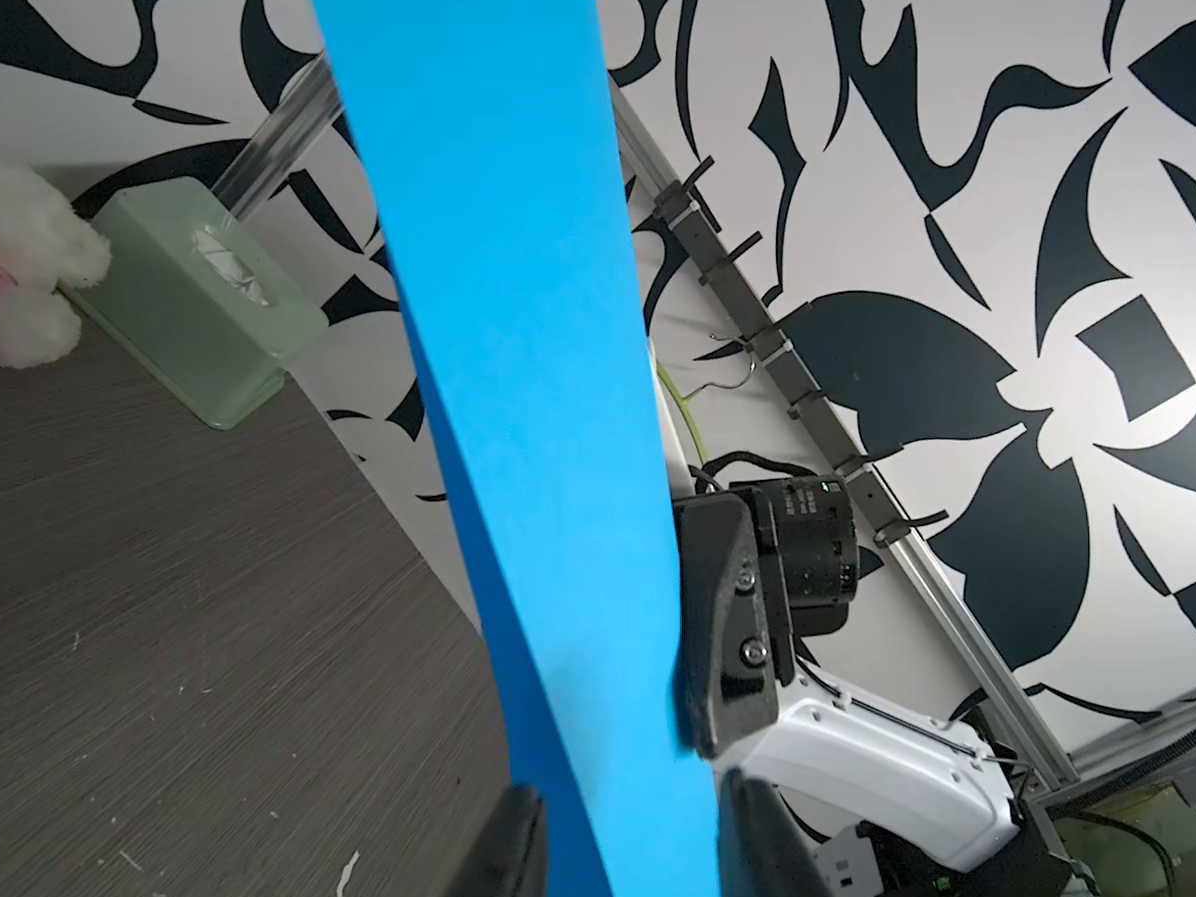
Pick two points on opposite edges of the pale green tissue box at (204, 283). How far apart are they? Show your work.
Real size ≈ 15.2 cm
Edges: (135, 357), (250, 235)
Size in the image = √((250 − 135)² + (357 − 235)²) = 168 px
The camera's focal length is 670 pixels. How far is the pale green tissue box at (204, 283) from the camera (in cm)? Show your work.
Distance from the camera = focal length × real size / size in the image = 670 × 15.2 / 168 = 60.6 cm
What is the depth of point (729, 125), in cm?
66.2
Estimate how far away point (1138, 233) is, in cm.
60.0
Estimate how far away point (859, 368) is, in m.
0.680
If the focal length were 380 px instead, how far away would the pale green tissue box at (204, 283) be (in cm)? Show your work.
Distance from the camera = focal length × real size / size in the image = 380 × 15.2 / 168 = 34.4 cm
